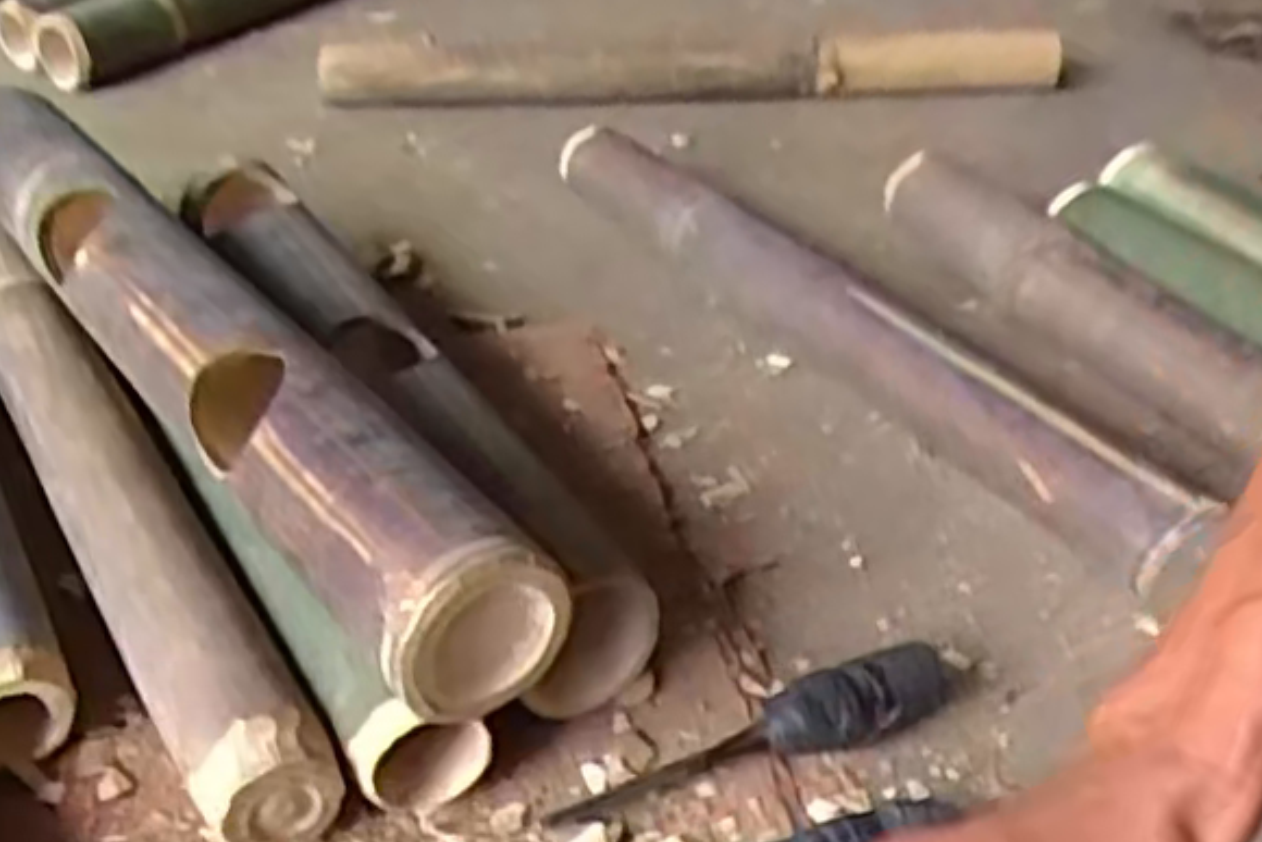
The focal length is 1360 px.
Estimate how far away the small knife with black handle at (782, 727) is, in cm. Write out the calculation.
Endpoints: (539, 820), (963, 670)
Real span: about 20.3 cm
Span in the image = sqrt((963 - 539)^2 + (820 - 670)^2) = 450 px
Depth = focal length * real span / span in the image = 1360 * 20.3 / 450 = 61.4 cm
